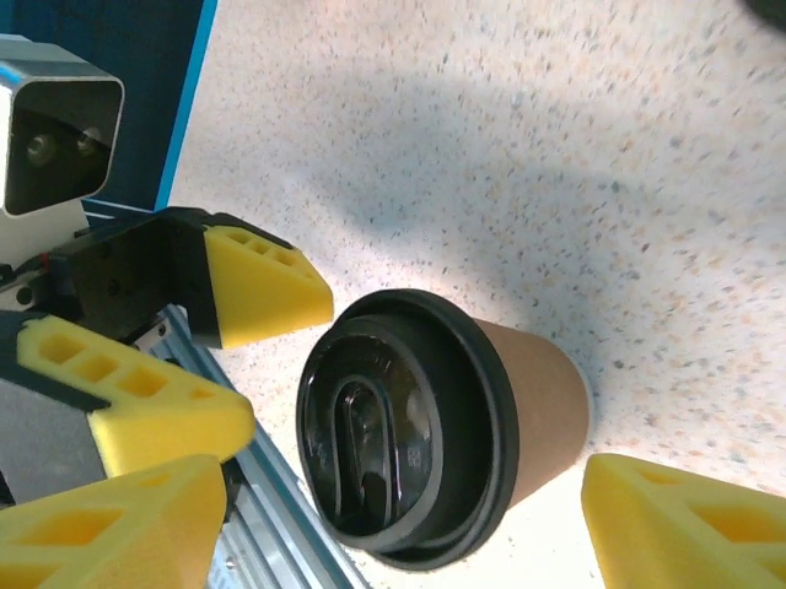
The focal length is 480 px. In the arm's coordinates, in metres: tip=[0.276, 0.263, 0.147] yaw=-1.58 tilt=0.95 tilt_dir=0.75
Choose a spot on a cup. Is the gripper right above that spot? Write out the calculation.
Cup: pixel (440, 414)
Where the gripper would land: (526, 451)
Offset right in the image ≈ -0.014 m
Offset up in the image ≈ 0.010 m
Image right, in the arm's axes = (cos(yaw), sin(yaw)) = (cos(-1.58), sin(-1.58)) = (-0.009, -1.000)
Image up, in the arm's axes = (-sin(yaw), cos(yaw)) = (1.000, -0.009)
Move = offset right · image right + offset up · image up = -0.014 · (-0.009, -1.000) + 0.010 · (1.000, -0.009) = (0.010, 0.014) m
Goal = tip + move = (0.276, 0.263) + (0.010, 0.014) = (0.286, 0.277) m
Distance to move = √(0.010² + 0.014²) = 0.017 m
Lined up (within 0.02 m)? 0.017 < 0.02, so yes
